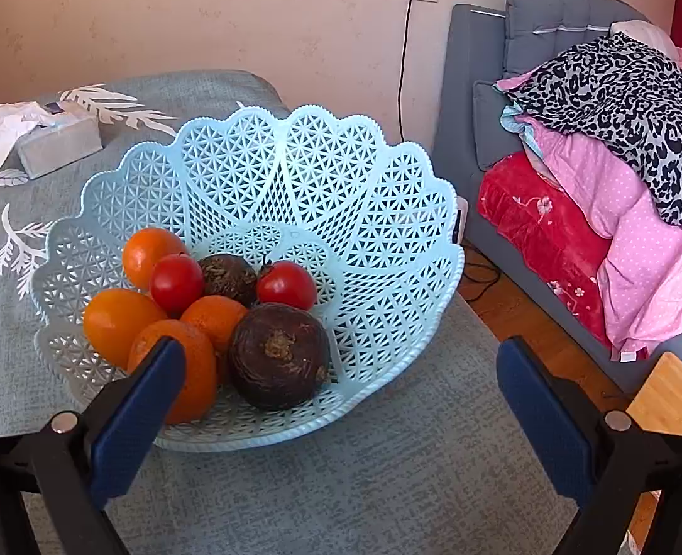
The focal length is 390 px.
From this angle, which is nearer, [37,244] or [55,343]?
[55,343]

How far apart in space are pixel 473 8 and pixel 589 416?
154.0cm

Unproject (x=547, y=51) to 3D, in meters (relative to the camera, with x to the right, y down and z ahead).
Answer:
(0.797, -0.830, 1.127)

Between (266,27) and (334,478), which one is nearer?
(334,478)

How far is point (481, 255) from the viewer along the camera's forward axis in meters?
1.435

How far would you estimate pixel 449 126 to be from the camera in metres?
1.398

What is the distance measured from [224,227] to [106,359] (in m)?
0.131

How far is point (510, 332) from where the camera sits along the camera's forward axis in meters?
1.169

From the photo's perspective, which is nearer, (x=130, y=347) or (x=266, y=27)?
(x=130, y=347)

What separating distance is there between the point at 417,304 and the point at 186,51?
1.126m

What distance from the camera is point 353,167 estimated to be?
237mm

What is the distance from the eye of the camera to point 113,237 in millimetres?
209

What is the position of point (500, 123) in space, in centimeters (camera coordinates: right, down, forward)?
(57.1, -53.1, 120.9)

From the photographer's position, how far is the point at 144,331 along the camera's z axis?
12.8 cm

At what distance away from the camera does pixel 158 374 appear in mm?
92

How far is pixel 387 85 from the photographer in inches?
50.63

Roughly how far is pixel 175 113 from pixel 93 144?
124 mm

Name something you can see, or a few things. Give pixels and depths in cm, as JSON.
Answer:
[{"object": "light blue lattice fruit basket", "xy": [342, 173], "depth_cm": 24.1}]
